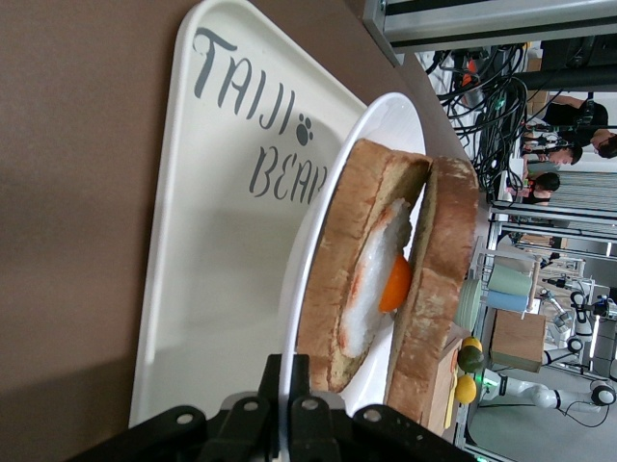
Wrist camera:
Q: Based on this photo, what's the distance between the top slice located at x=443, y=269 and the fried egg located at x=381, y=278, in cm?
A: 3.5 centimeters
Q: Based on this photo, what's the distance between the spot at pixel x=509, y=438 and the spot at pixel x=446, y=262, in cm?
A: 250.0 centimeters
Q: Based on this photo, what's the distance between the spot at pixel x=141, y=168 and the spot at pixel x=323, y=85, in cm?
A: 13.9 centimeters
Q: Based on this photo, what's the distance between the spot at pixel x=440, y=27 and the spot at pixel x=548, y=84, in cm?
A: 68.4 centimeters
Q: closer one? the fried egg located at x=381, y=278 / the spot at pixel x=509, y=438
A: The fried egg located at x=381, y=278
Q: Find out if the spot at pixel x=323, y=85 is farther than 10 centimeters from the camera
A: Yes
